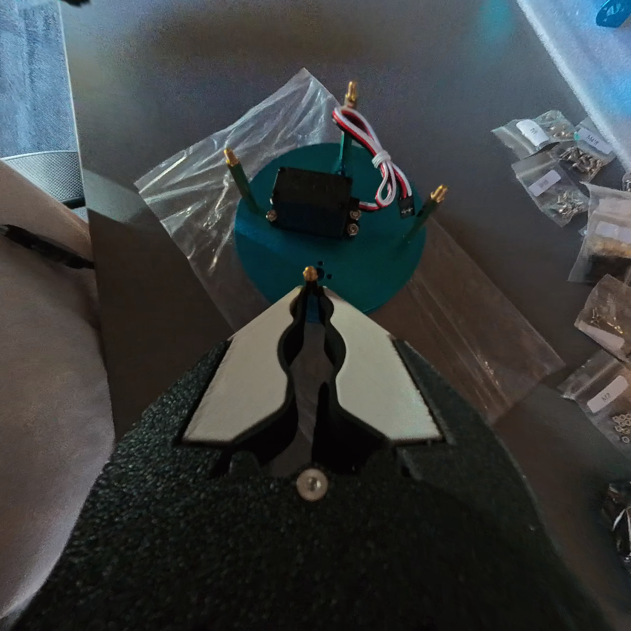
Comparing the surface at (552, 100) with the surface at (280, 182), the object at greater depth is the surface at (552, 100).
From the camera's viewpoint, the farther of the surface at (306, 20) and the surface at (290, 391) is the surface at (306, 20).
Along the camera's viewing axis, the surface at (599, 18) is 23.8 cm out.
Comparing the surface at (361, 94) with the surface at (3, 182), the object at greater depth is the surface at (361, 94).
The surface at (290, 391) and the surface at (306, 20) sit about 35.8 cm from each other.
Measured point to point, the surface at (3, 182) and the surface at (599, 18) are 50.1 cm apart.
